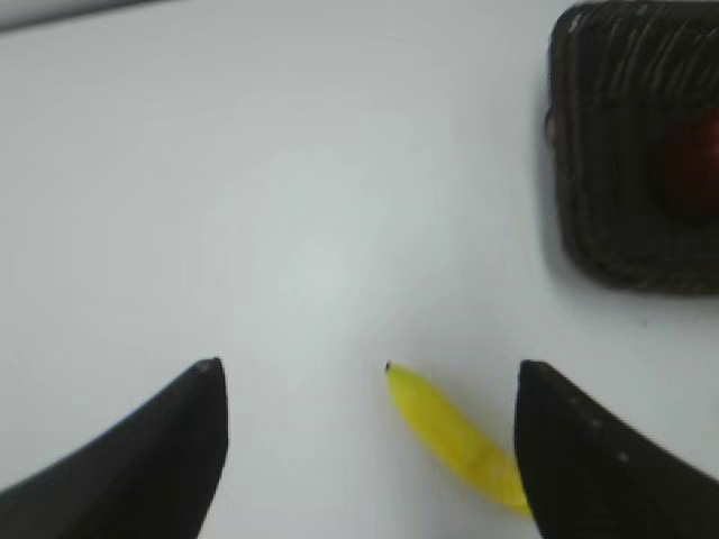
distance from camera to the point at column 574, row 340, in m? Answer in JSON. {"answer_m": 0.414}
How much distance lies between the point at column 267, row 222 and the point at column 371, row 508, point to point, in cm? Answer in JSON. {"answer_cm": 22.0}
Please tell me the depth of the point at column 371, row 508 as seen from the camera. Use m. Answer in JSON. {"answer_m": 0.393}
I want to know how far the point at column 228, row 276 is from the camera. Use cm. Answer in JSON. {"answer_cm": 41.8}
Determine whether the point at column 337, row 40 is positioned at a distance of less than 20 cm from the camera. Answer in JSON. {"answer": false}
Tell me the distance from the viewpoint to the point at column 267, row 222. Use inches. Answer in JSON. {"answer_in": 16.7}
